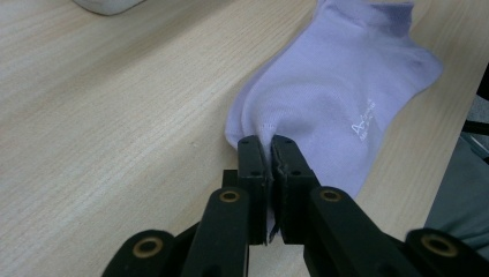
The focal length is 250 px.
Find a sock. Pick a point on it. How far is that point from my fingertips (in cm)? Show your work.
Where the fingertips would meet: pixel (265, 155), depth ≈ 11.4 cm
Sock: pixel (324, 97), depth ≈ 12.8 cm
Ahead = object depth - fingertip depth = 12.8 - 11.4 = 1.4 cm
Right of the fingertips ≈ 3.1 cm
Down from the fingertips ≈ -2.8 cm
Straight-line distance = √(ahead² + right² + down²) = √(1.4² + 3.1² + (-2.8)²) = 4.4 cm
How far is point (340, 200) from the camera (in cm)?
6.6
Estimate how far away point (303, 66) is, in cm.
14.8
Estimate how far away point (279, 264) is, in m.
0.114
